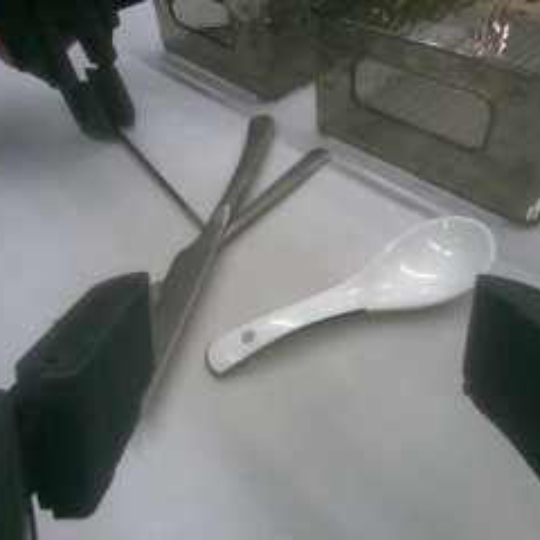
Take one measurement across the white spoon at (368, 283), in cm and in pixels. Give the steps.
Physical size ≈ 12.1 cm
Edges: (234, 328), (494, 241)
Apparent size = sqrt((494 - 234)^2 + (328 - 241)^2) = 274 px
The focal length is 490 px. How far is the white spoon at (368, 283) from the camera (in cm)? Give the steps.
Distance = focal length * physical size / apparent size = 490 * 12.1 / 274 = 21.6 cm
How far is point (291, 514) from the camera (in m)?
0.17
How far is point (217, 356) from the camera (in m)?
0.21
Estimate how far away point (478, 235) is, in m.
0.22
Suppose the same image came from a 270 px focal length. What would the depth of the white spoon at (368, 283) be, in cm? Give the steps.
Distance = focal length * physical size / apparent size = 270 * 12.1 / 274 = 11.9 cm
